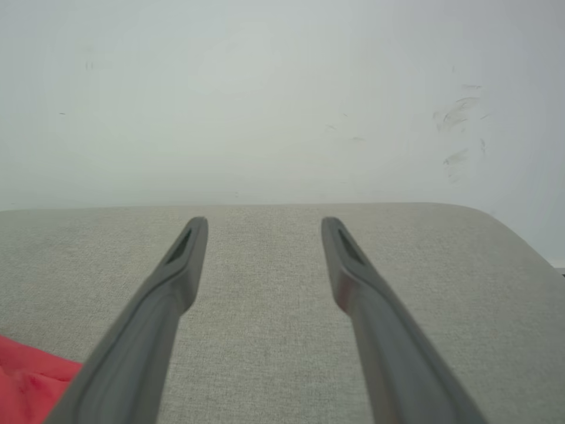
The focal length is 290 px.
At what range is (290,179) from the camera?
2.159ft

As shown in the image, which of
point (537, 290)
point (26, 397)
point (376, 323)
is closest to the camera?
point (376, 323)

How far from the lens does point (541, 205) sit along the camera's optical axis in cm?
66.4

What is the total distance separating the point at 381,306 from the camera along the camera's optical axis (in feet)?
0.24

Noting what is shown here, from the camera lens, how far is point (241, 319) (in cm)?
28.7

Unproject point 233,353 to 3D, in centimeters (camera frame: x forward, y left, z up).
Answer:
(25.7, 4.5, -12.7)

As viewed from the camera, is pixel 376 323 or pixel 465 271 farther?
pixel 465 271

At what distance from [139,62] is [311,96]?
13.97 inches

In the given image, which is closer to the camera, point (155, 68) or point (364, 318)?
point (364, 318)

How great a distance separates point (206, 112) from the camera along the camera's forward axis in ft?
1.95

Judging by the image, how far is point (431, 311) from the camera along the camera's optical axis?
0.30 meters

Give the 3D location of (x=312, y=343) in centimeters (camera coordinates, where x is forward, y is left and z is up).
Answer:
(26.6, -2.7, -12.0)

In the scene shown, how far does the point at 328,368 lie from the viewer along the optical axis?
0.808 feet

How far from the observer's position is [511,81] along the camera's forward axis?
54.9 centimetres

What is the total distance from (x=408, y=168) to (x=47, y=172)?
866 millimetres

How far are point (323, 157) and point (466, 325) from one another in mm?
425

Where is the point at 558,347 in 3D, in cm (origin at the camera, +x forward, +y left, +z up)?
(26.6, -25.2, -12.4)

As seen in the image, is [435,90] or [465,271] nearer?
[465,271]

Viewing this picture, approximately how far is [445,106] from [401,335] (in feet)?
2.07

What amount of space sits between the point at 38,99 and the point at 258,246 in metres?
0.63

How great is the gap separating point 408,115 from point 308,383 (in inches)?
21.08

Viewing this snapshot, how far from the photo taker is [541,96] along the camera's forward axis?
0.56 meters

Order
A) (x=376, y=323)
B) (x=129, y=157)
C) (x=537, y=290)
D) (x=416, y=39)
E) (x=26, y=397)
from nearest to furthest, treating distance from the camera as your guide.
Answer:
(x=376, y=323) → (x=26, y=397) → (x=537, y=290) → (x=416, y=39) → (x=129, y=157)
